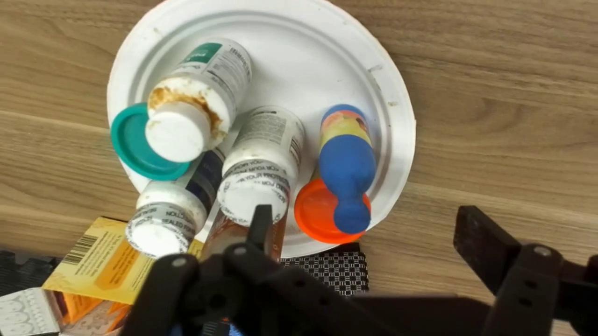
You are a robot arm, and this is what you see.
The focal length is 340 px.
how far past point column 345, row 184 is point column 398, row 133, depth-wise
No need to be exact. -> Point column 398, row 133 is 0.05 m farther back.
Depth of point column 408, row 34 from the viewer? No need to be exact. -> Approximately 0.21 m.
distance camera point column 347, row 132
No need to be exact. -> Point column 347, row 132 sits about 0.20 m away.
When you look at this picture and think about how far things are from the camera, which would you say is nearer, point column 37, row 90 or the white plate seen at column 388, row 86? -> The nearer one is the white plate seen at column 388, row 86.
Which is closer: point column 56, row 282, point column 449, row 298? -> Looks like point column 449, row 298.
